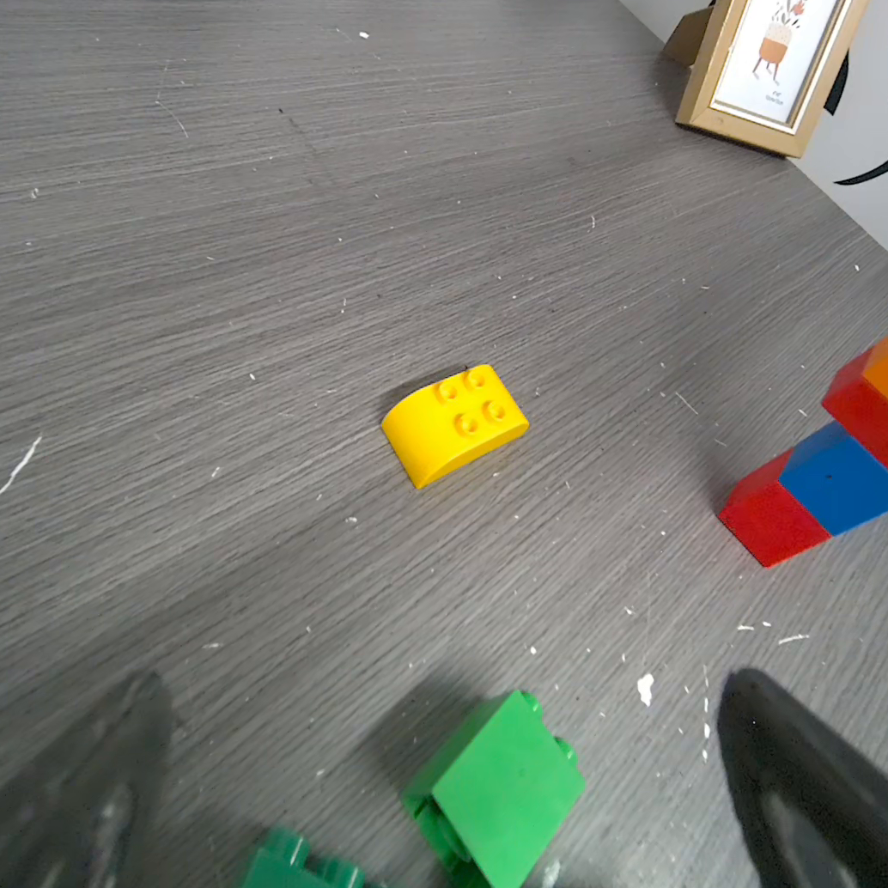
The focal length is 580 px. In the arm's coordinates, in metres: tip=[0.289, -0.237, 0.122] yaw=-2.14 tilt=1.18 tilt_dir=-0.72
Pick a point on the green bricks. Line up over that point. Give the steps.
Green bricks: pixel (496, 786)
Spot straight below the gripper: (316, 786)
Gap right in the image: about 0.045 m
Gap up in the image: about -0.001 m
Image right, in the arm's axes = (cos(yaw), sin(yaw)) = (cos(-2.14), sin(-2.14)) = (-0.539, -0.842)
Image up, in the arm's axes = (-sin(yaw), cos(yaw)) = (0.842, -0.539)
Move = gap right * image right + gap up * image up = 0.045 * (-0.539, -0.842) + (-0.001) * (0.842, -0.539) = (-0.025, -0.037) m
Target = tip + move = (0.289, -0.237) + (-0.025, -0.037) = (0.264, -0.274) m
Length of the move = sqrt((-0.025)^2 + (-0.037)^2) = 0.045 m
Lined up to begin with (within 0.02 m)? 0.045 >= 0.02, so no
